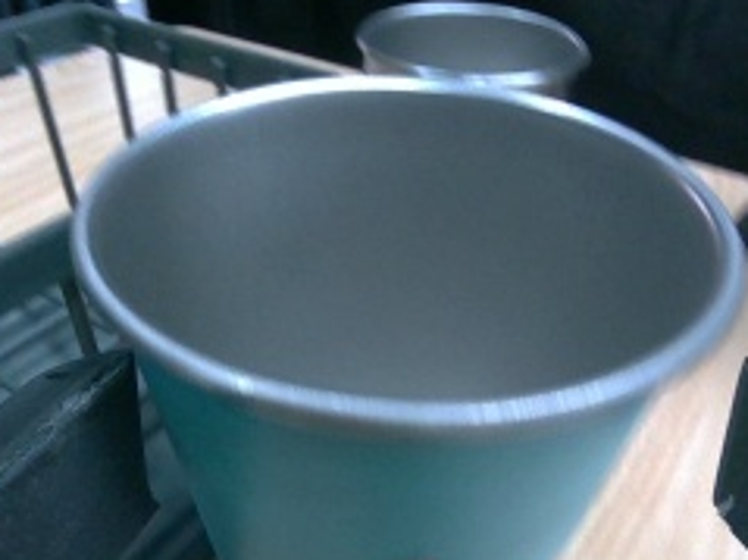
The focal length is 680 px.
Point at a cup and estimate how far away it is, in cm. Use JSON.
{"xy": [455, 42], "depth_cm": 25.9}
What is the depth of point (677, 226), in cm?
9.7
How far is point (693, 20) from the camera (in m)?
0.963
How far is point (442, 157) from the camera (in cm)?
12.5
